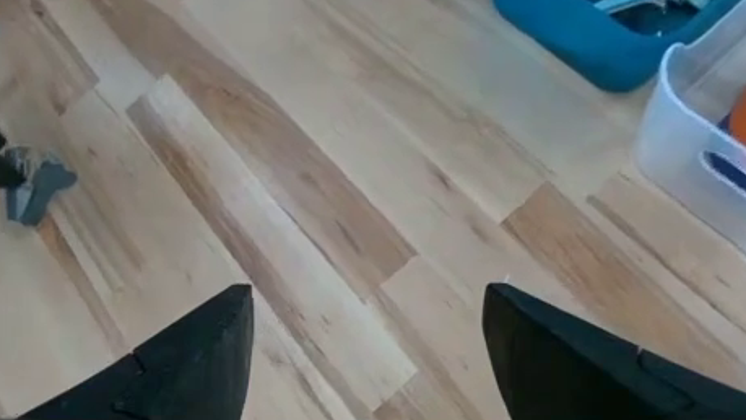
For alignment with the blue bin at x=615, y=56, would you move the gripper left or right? Right
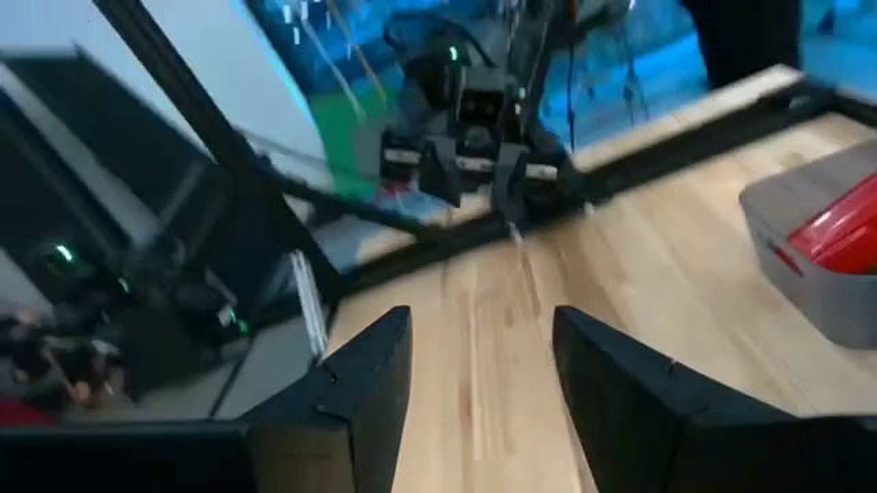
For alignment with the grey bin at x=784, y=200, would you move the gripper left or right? Right
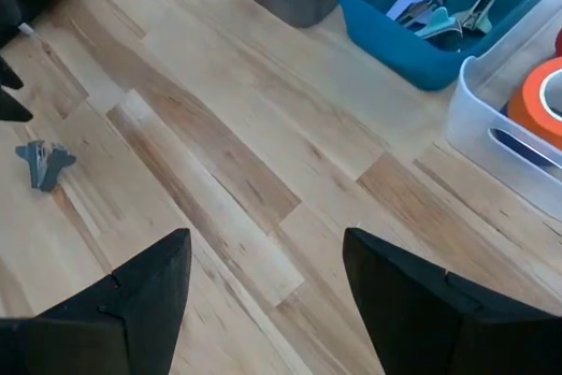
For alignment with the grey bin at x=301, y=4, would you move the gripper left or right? Right
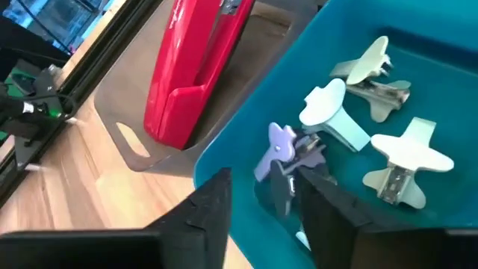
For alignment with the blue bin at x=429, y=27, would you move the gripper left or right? Right
